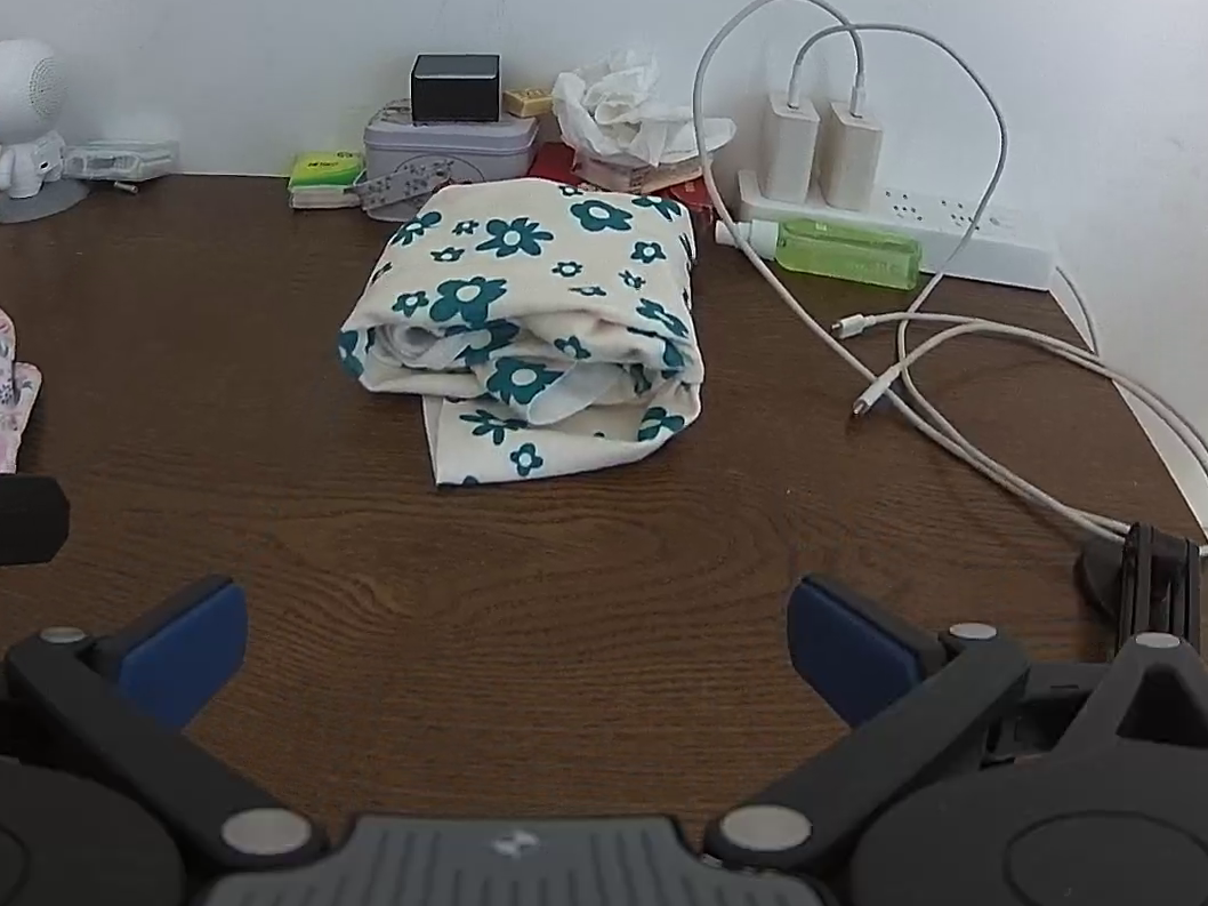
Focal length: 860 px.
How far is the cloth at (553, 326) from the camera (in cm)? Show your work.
True size ≈ 15.1 cm
Opposite edges: (339, 342), (691, 317)
Size in the image = √((691 − 339)² + (342 − 317)²) = 353 px
Depth = focal length × true size / size in the image = 860 × 15.1 / 353 = 36.8 cm
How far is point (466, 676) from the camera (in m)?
0.258
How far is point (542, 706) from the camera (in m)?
0.249
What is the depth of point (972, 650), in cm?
8.1
